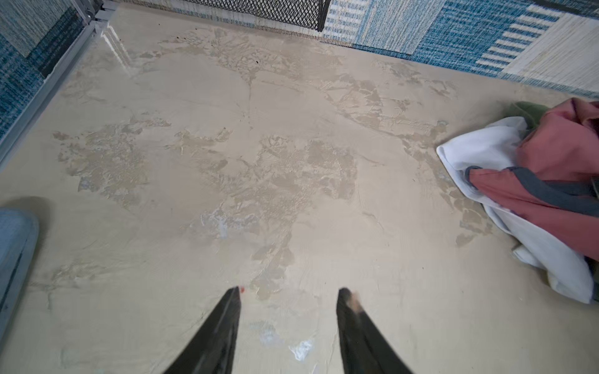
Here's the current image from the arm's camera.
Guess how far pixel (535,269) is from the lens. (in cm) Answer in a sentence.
The estimated depth of pixel (535,269) from the camera is 28.2 cm.
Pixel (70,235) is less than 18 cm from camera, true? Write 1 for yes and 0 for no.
0
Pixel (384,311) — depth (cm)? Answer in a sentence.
Pixel (384,311) appears at a camera distance of 23.6 cm.
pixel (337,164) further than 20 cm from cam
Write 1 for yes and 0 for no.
1
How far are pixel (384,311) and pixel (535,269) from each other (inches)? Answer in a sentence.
distance from pixel (384,311) to pixel (535,269) is roughly 9.1 in
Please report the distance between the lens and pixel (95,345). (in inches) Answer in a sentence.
Pixel (95,345) appears at a camera distance of 7.6 in.
